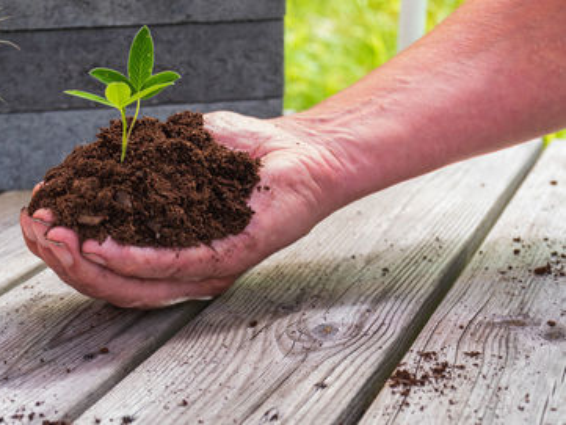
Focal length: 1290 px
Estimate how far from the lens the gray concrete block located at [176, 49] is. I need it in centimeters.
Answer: 91.6
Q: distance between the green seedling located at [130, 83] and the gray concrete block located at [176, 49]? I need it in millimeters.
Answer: 248
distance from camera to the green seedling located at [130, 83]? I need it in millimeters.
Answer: 674
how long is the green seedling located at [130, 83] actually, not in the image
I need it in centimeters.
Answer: 6.7
